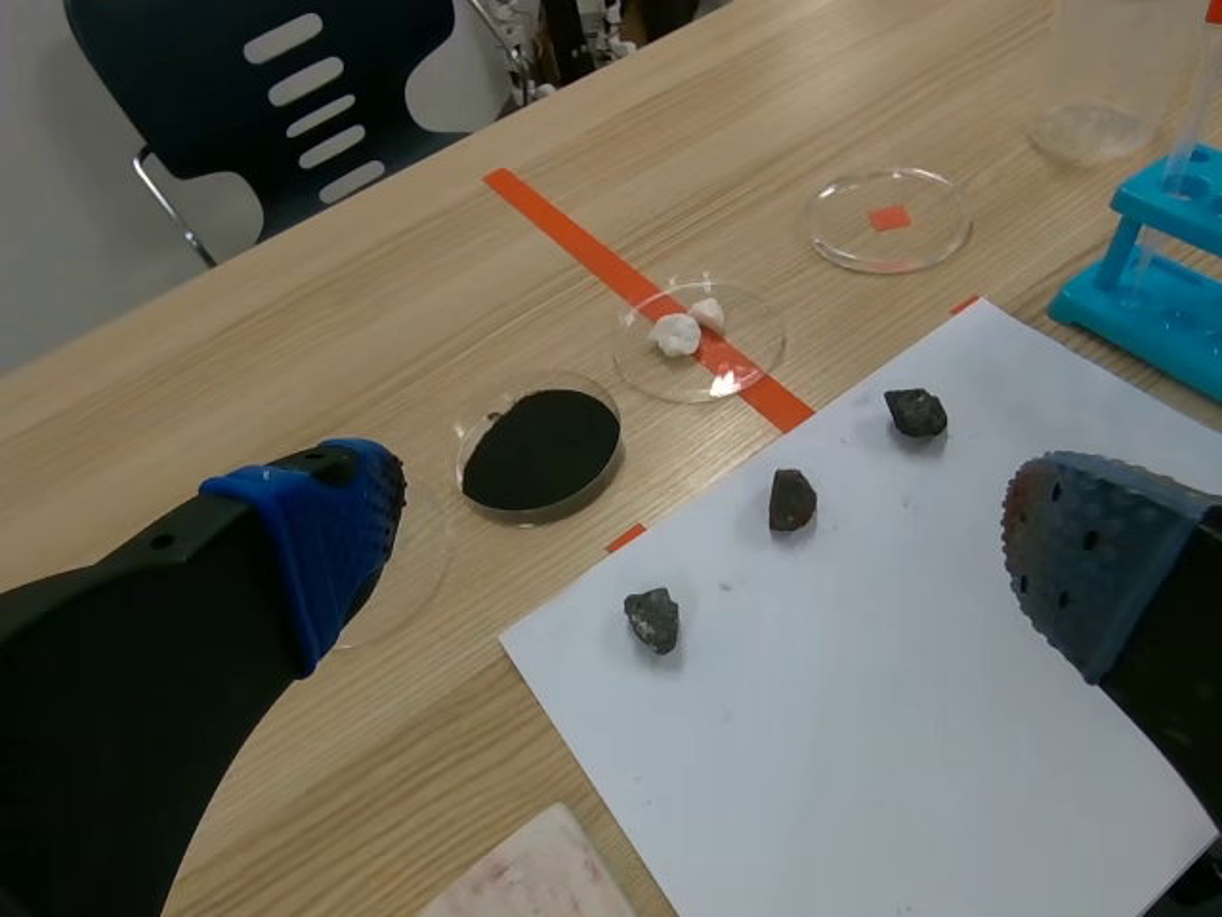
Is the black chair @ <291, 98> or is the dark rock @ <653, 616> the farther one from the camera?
The black chair

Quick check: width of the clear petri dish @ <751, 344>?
Around 9.2 cm

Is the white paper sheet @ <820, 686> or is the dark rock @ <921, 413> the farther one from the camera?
The dark rock

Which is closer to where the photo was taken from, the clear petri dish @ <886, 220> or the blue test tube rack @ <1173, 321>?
The blue test tube rack

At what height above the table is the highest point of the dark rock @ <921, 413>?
Around 1.9 cm

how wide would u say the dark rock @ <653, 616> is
Around 2.0 cm

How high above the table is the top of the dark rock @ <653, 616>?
Around 1.9 cm

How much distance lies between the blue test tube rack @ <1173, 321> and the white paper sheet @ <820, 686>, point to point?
Around 24.2 cm

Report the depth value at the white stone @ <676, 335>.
Around 39.3 cm

